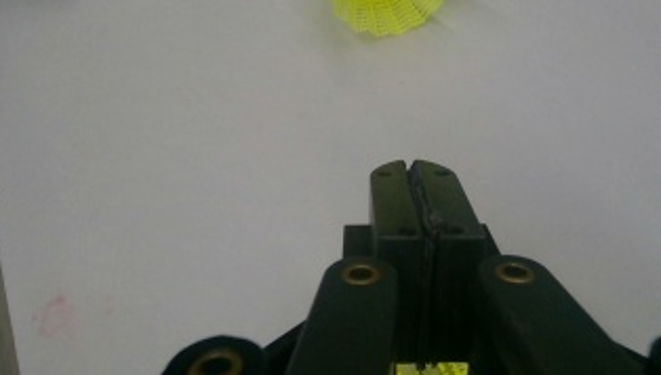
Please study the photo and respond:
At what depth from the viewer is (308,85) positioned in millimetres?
228

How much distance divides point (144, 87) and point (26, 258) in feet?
0.326

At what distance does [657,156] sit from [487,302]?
151mm

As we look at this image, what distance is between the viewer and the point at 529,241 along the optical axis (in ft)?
0.535

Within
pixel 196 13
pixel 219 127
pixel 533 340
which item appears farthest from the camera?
pixel 196 13

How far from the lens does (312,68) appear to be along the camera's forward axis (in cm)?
23.4

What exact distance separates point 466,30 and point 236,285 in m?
0.165

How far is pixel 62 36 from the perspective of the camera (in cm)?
29.2

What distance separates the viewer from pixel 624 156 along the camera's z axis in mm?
173

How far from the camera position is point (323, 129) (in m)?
0.211

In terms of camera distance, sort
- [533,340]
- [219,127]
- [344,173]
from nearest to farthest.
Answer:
[533,340]
[344,173]
[219,127]

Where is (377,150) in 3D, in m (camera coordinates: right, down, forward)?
(0.021, -0.016, 0.198)

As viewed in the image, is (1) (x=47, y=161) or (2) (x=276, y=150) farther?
(1) (x=47, y=161)

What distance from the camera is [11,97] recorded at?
0.268 metres

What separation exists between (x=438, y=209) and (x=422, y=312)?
0.065 ft

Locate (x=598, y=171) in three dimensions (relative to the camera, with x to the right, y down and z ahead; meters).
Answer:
(0.106, -0.006, 0.172)

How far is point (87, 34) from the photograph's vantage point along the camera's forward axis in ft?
0.945

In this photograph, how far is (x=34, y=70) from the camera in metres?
0.278

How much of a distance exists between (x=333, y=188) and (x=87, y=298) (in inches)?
4.14

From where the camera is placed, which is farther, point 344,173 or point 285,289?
point 344,173

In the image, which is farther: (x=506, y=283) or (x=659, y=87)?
(x=659, y=87)

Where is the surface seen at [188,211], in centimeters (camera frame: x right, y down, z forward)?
(-6.0, 1.0, 20.1)
